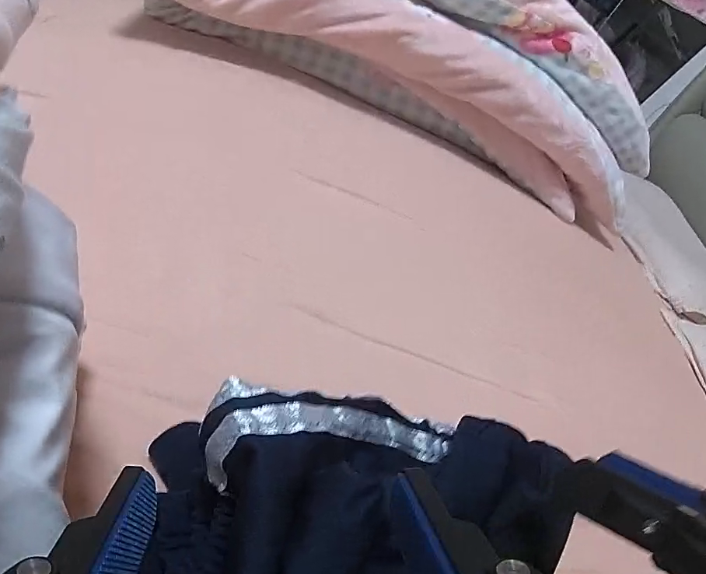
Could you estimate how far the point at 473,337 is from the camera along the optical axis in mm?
440

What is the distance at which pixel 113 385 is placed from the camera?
255 mm

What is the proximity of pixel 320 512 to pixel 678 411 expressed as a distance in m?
0.62

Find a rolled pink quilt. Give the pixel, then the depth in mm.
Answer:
(394, 28), 630 mm

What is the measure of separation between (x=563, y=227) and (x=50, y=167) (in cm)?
77.4

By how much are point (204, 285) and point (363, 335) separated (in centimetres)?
12.9

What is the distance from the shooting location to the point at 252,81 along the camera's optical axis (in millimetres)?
704

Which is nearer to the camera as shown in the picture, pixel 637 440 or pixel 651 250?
pixel 637 440

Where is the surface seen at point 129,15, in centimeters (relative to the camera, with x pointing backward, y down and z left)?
(-81.6, -58.5, 43.0)

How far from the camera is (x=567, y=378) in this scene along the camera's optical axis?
0.47 metres

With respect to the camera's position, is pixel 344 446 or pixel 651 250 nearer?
pixel 344 446

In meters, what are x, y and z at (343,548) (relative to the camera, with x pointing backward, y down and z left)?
(-0.155, 0.093, 0.001)

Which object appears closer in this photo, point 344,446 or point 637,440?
point 344,446

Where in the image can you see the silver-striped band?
(316, 428)

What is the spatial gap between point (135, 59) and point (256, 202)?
15.78 inches

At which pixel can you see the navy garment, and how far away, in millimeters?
(316, 541), 156 millimeters

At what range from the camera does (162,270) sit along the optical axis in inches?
13.38

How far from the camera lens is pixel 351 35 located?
0.65m

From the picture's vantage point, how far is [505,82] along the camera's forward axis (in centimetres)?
66.1

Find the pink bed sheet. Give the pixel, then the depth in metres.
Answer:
(316, 238), 0.450 metres

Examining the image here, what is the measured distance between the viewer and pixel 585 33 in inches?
27.07
